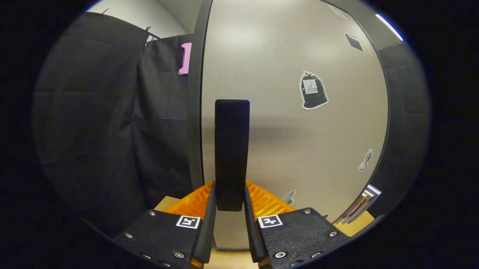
open gripper how much for the black vertical handle seen at (231,108)?
about 0.028 m
